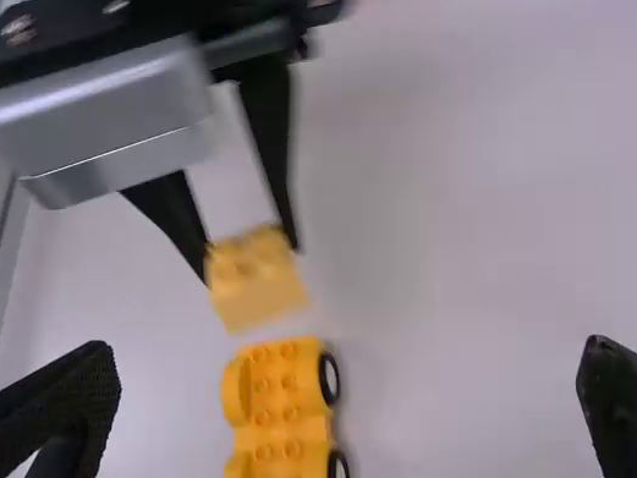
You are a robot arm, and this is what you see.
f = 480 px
Operator: Does steering the gripper right carry it away from the yellow block at (256, 283)?
Robot: yes
Operator: Against the yellow car, is the yellow block at (256, 283) farther from or nearer to the camera? Reply farther or closer.
Robot: closer
Operator: Direction in the image for moving the dark wheel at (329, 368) to the yellow block at (256, 283)? Answer up or down.
Robot: up
Operator: Picture-wise, does getting the yellow car to the yellow block at (256, 283) require moving it down or up?
Robot: up
Operator: If we want the gripper closer to the yellow car, do we nudge it right or left?
Robot: left
Operator: Is the yellow block at (256, 283) a place that the dark wheel reaches by moving closer to the camera or farther from the camera?
Robot: closer
